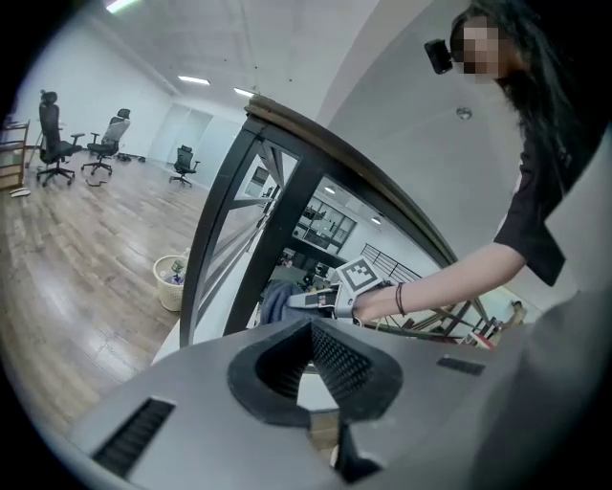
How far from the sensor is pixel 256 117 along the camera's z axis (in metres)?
0.230

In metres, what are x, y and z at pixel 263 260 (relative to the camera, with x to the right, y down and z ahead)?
(-0.113, 0.037, 0.340)

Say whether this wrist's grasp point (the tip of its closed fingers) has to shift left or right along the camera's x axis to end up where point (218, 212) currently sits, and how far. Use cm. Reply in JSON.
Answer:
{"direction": "left", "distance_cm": 21.5}

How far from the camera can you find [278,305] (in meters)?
0.297

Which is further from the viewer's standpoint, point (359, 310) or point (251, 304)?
point (251, 304)

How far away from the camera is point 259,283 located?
1.174 feet

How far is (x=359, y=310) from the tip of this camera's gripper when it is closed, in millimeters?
182

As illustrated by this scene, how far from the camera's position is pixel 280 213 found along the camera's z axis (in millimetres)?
312

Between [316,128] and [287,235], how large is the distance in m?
0.244

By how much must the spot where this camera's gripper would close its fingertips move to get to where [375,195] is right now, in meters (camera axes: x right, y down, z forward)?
(0.155, -0.179, 0.224)

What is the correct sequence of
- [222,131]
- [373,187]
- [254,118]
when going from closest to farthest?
1. [254,118]
2. [373,187]
3. [222,131]

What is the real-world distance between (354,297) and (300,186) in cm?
24.8

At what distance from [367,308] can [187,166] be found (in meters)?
5.148

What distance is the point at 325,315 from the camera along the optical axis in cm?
29.3

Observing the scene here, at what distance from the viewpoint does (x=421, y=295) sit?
9.00 inches

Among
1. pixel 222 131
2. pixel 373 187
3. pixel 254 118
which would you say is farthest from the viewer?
pixel 222 131

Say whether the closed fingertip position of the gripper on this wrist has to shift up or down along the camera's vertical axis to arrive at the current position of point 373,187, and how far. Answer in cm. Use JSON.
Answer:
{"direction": "up", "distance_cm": 19.7}

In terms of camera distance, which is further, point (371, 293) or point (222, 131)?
point (222, 131)

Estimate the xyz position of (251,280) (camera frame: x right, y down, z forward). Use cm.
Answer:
(-15.3, 9.1, 35.2)

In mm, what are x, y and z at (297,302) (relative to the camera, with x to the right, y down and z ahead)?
(-26, 120, 291)

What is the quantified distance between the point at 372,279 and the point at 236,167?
35.5 cm

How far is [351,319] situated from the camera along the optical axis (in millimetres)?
250

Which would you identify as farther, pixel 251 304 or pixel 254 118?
pixel 251 304

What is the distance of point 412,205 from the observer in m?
0.351

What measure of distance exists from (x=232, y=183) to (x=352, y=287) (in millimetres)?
326

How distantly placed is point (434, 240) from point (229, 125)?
240.27 inches

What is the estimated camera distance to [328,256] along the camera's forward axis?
386mm
